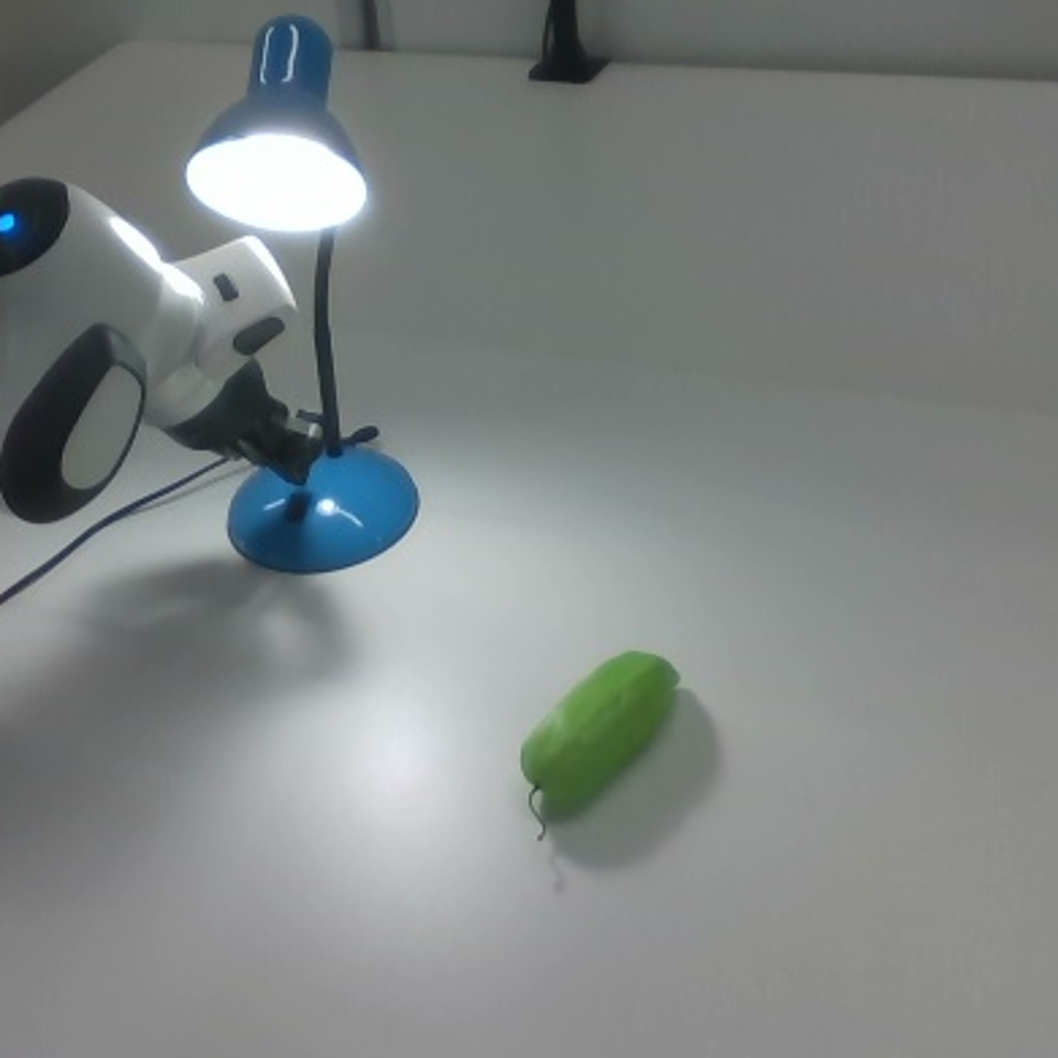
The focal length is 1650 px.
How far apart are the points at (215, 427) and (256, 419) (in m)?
0.031
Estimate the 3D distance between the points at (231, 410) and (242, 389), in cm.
1.5
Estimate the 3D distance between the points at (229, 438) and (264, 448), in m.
0.058
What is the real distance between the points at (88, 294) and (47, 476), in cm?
9.7
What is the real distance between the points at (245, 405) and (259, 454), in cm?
7.2
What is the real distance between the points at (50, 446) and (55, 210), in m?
0.122
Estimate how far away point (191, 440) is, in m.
1.023
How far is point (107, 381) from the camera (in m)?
0.868
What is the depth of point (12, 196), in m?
0.865
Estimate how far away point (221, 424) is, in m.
1.012
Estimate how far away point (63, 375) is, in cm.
85.6
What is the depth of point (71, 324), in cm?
86.2
